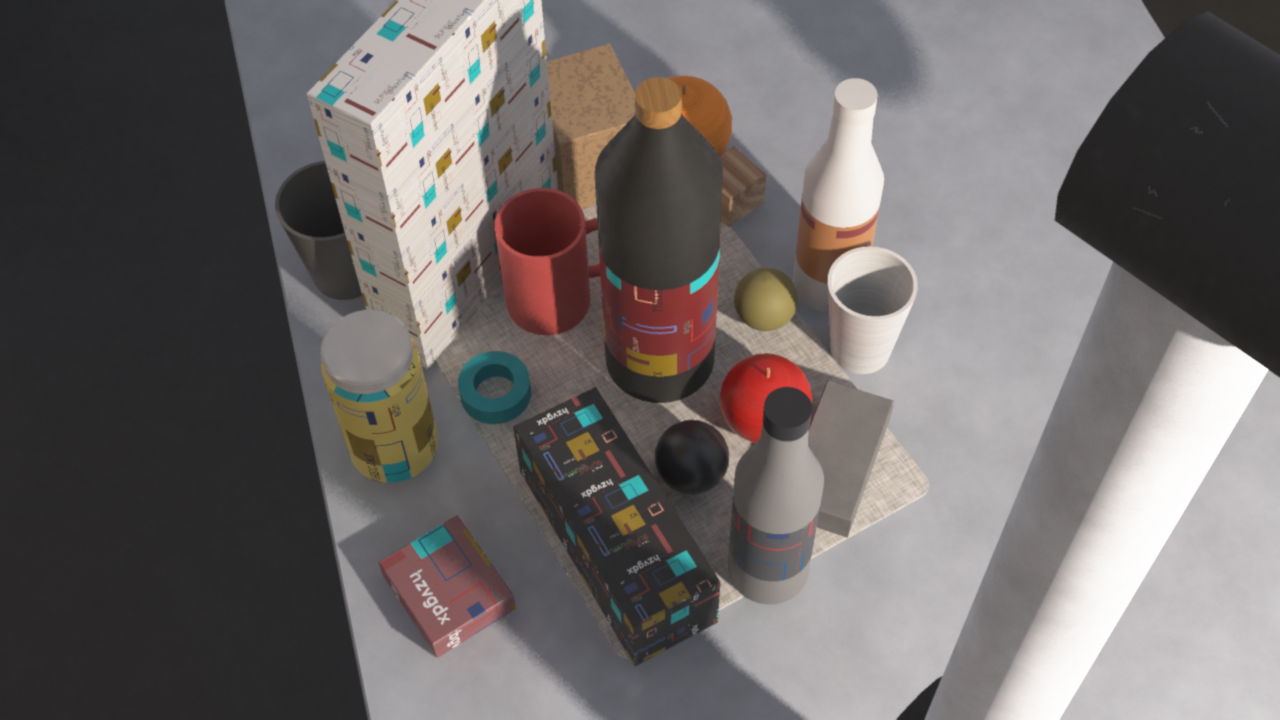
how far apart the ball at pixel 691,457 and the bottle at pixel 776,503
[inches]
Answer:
Estimated: 6 inches.
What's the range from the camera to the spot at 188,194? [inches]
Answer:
It's roughly 86 inches from the lens.
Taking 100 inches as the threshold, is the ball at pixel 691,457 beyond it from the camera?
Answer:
nope
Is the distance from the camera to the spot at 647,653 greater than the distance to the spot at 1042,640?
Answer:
yep
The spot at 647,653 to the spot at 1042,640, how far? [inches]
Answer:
My estimate is 19 inches.
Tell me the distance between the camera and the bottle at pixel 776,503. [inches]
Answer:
I'd estimate 42 inches.
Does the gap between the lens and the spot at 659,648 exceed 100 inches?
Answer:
nope
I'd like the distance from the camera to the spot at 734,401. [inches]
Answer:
Approximately 48 inches.
